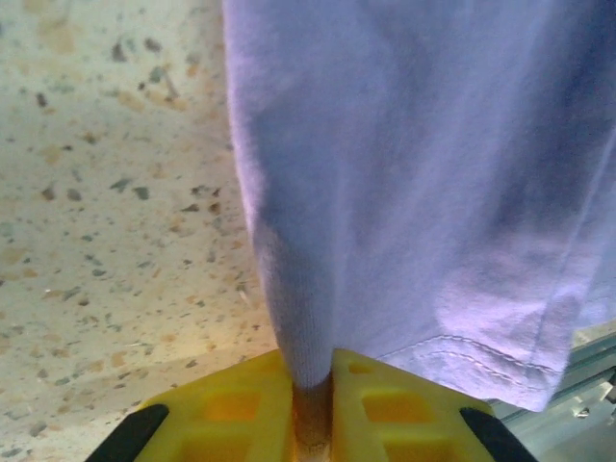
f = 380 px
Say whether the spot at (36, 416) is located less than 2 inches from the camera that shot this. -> No.
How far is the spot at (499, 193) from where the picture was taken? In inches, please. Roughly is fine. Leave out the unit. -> 4
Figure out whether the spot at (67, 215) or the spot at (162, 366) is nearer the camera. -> spot at (67, 215)
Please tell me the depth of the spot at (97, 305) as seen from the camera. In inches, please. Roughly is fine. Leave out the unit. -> 3
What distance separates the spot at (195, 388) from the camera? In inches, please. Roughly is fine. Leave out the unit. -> 3
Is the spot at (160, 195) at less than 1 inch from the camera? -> No.
